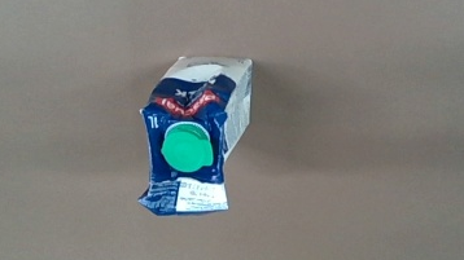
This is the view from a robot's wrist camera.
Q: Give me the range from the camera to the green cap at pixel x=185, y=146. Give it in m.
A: It's about 0.331 m away.
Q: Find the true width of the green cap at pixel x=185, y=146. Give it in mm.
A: About 34 mm, judging by the image.
